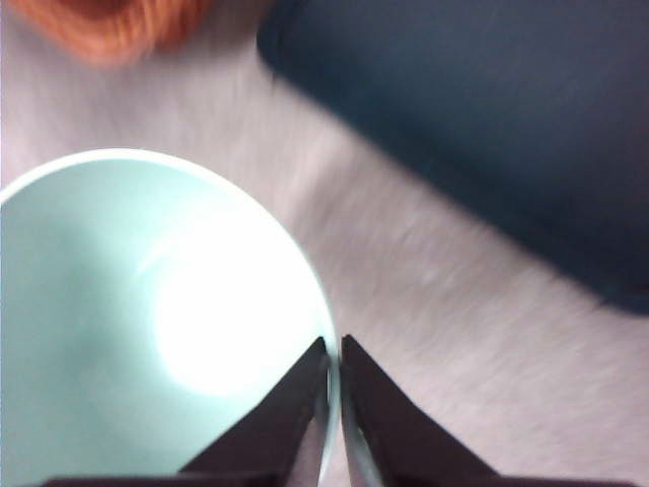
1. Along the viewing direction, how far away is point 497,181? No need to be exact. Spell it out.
twenty-four centimetres
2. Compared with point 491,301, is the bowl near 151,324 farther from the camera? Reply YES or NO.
NO
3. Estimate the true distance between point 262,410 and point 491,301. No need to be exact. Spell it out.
eighteen centimetres
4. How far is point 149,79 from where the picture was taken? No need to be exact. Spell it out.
twenty-eight centimetres
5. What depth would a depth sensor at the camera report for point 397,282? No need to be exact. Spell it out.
twenty-five centimetres
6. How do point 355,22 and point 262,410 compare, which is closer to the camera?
point 262,410
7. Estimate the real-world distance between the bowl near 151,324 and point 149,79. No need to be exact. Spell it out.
eighteen centimetres
